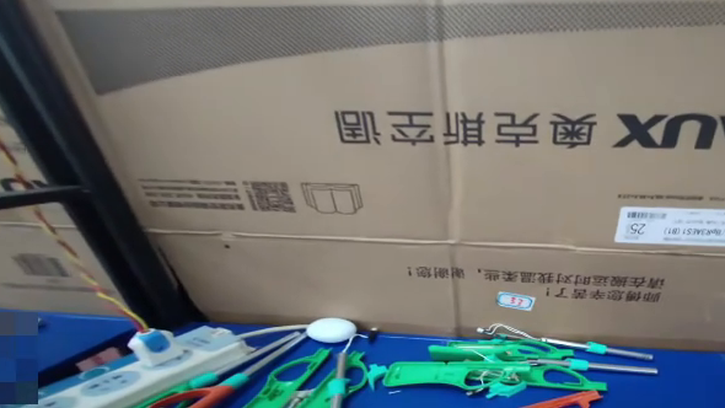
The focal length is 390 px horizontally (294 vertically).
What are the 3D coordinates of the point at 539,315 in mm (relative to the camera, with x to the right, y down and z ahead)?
(195, 164, 407)

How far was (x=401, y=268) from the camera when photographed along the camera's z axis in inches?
18.05

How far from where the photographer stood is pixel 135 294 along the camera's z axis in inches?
23.11

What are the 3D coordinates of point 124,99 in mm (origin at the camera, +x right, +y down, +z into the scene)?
(-202, -115, 517)

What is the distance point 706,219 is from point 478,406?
0.33m

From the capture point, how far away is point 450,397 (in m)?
0.34

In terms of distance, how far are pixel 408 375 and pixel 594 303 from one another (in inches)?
9.13

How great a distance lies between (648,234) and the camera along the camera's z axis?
0.33 meters

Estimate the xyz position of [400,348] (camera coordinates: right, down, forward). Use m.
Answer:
(0.035, 0.227, 0.460)

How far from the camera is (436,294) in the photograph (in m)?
0.46

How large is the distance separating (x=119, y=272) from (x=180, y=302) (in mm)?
77

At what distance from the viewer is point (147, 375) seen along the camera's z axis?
0.44 meters

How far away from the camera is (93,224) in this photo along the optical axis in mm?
568

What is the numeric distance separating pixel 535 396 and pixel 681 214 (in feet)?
0.90

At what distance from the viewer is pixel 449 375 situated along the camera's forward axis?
1.198ft

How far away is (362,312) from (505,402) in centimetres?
24.4

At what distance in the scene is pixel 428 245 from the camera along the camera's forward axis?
43.3 centimetres
